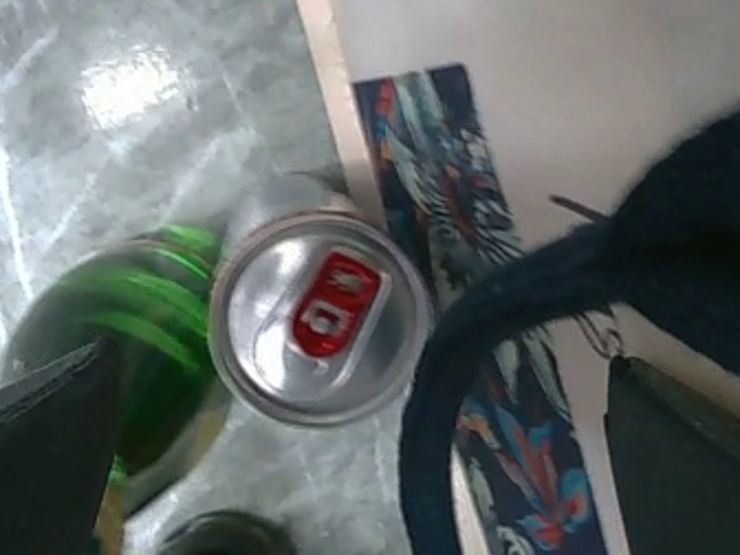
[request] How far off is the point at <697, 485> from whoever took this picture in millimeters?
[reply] about 103mm
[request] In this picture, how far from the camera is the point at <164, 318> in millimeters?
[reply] about 234mm
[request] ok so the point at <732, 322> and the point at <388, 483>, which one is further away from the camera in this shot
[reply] the point at <388, 483>
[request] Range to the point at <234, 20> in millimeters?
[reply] about 314mm
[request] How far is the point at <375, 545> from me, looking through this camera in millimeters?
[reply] about 360mm
